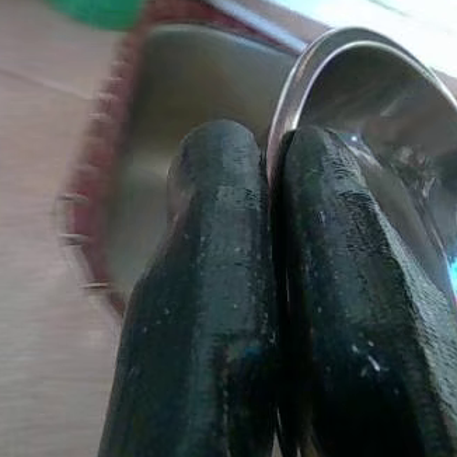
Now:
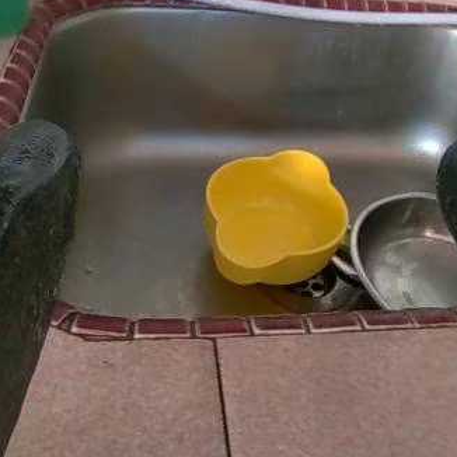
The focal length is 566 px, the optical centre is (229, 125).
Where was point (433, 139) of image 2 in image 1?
out of view
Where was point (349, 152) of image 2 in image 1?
hidden
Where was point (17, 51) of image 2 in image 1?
[121, 48]
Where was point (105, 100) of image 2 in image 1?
[167, 114]
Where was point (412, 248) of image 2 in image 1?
hidden
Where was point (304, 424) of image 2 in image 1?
out of view
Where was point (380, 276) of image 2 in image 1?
hidden
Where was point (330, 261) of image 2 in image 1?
hidden
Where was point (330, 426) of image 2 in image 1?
out of view
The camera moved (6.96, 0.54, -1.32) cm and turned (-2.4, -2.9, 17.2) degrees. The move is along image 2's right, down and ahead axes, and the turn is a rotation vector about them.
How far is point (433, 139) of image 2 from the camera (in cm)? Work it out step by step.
Same point in image 1: out of view, so can't triangulate
Estimated depth ≈ 52.9 cm
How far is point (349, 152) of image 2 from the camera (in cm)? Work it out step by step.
Same point in image 1: hidden, so can't triangulate
Estimated depth ≈ 53.1 cm
